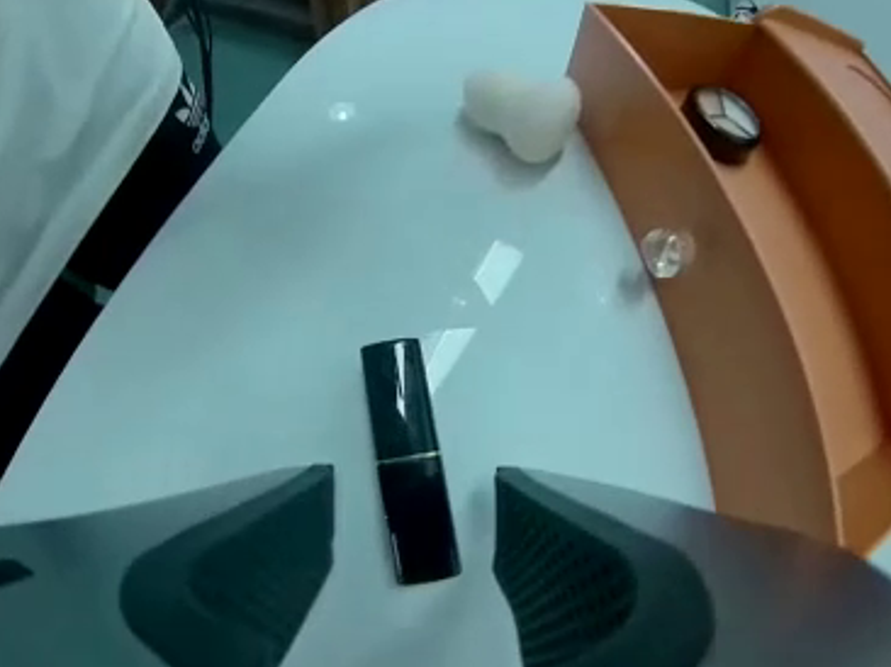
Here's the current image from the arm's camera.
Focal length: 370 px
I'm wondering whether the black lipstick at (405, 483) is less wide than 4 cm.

Yes

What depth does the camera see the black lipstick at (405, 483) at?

Approximately 10.9 cm

